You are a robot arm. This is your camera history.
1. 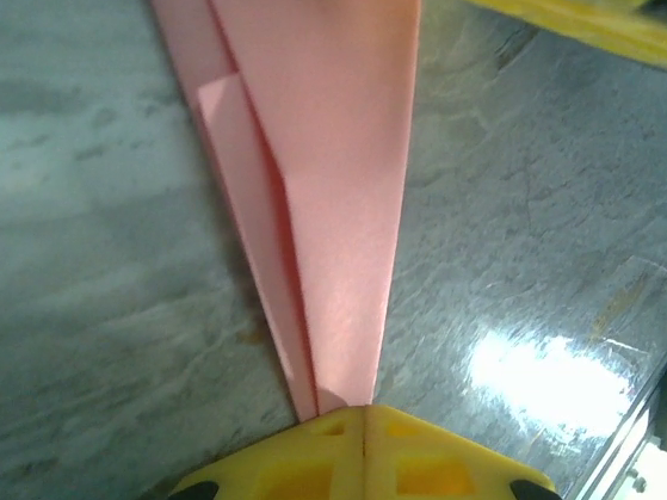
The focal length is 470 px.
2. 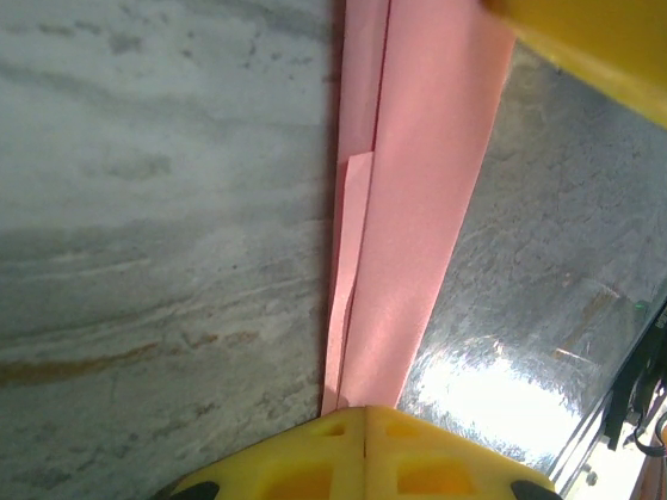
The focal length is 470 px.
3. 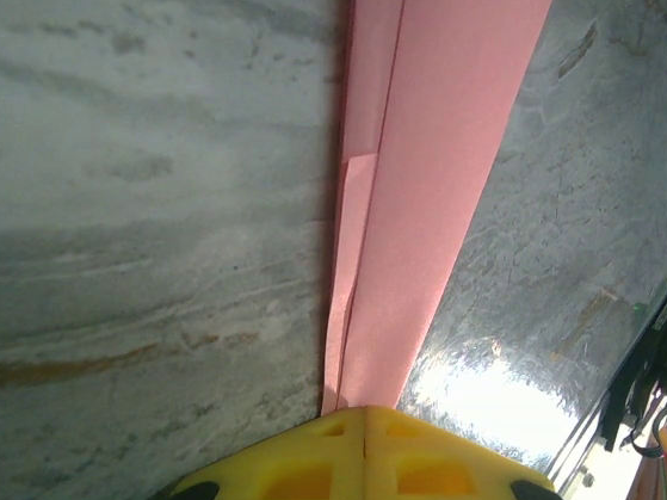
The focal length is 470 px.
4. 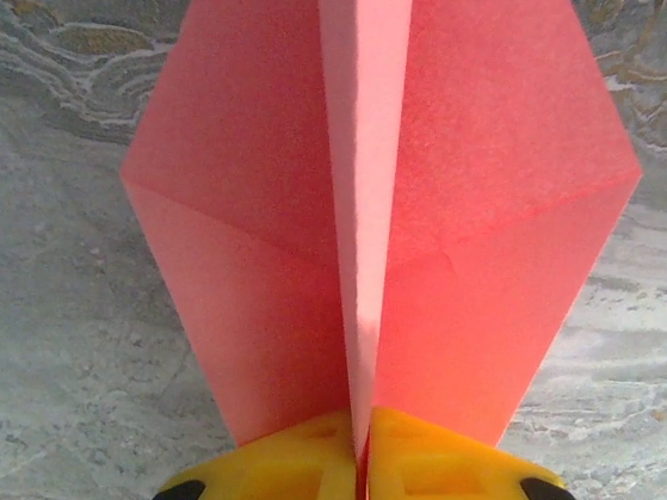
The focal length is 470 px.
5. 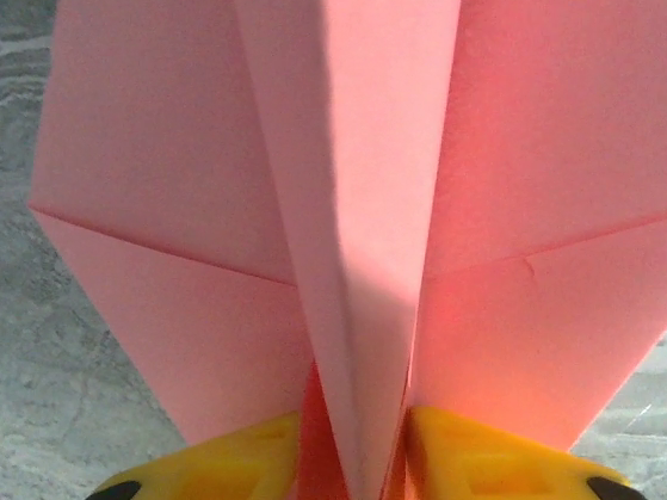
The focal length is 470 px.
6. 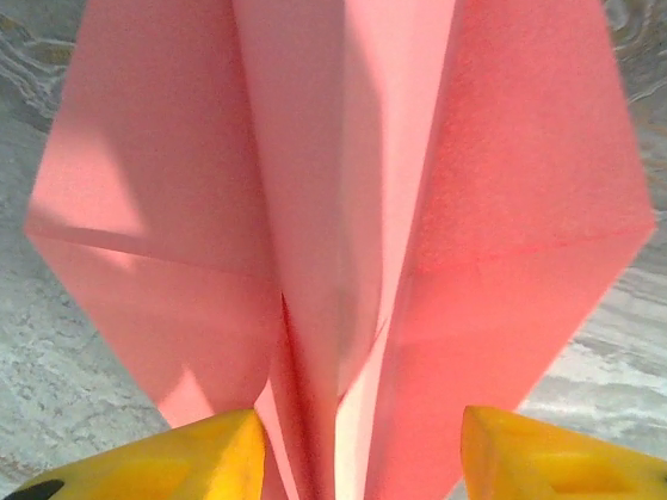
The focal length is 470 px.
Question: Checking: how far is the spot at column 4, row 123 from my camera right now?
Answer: 4.5 inches.

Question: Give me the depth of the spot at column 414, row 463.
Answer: 4.3 inches.

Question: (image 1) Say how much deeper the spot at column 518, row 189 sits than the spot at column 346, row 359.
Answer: 1.1 inches.

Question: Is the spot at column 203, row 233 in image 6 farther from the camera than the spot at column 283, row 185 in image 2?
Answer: Yep.

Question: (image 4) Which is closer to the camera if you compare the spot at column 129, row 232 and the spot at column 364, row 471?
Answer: The spot at column 364, row 471.

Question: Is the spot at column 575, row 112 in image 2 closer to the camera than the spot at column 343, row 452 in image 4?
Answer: Nope.

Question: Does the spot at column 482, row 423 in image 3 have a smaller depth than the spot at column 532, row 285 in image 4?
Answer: Nope.

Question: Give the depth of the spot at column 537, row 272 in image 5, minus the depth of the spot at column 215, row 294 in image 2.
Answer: 0.9 inches.

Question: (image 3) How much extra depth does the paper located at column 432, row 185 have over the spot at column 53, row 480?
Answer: 1.3 inches.

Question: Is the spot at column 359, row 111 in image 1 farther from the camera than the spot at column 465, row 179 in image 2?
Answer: Nope.

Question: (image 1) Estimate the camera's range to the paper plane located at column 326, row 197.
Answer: 2.9 inches.

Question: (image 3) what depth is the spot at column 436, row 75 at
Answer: 3.1 inches.

